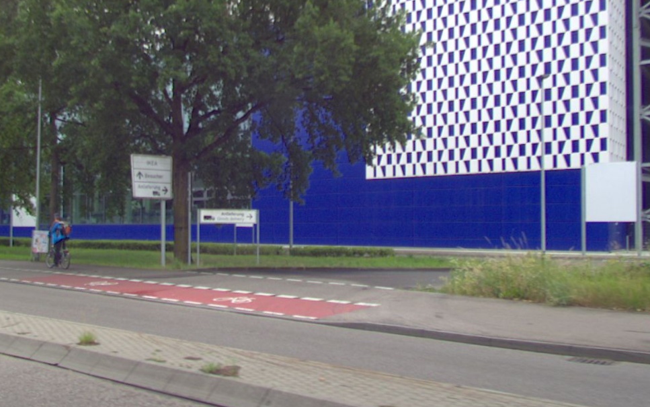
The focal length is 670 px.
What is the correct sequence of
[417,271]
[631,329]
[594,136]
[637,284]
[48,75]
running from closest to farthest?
[631,329] → [637,284] → [48,75] → [417,271] → [594,136]

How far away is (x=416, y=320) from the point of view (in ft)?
38.5

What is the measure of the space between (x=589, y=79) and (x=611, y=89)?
139 cm

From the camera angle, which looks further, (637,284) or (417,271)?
(417,271)

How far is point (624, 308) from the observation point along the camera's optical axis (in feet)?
41.0

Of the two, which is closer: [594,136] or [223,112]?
[223,112]

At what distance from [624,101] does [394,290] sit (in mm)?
32047

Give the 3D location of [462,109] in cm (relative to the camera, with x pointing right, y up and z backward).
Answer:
(840, 572, -4405)

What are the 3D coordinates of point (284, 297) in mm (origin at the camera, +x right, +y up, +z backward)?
(-943, -2085, -15289)

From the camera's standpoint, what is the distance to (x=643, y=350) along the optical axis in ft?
29.8

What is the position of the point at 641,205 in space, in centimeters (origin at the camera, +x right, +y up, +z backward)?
(1329, -9, -3106)

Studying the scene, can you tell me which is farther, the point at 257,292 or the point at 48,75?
the point at 48,75

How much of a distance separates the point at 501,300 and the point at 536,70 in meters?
30.5

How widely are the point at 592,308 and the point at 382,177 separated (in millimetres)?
34101

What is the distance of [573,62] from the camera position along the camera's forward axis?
133 feet

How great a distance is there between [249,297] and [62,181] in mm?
24644

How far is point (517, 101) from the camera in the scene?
138 ft

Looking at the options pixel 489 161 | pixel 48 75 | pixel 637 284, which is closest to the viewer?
pixel 637 284

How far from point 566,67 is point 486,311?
1235 inches

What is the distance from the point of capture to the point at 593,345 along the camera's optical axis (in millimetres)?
9412

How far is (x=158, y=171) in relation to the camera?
21760 mm

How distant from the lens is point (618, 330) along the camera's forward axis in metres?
10.7

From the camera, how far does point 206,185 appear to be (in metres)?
30.8
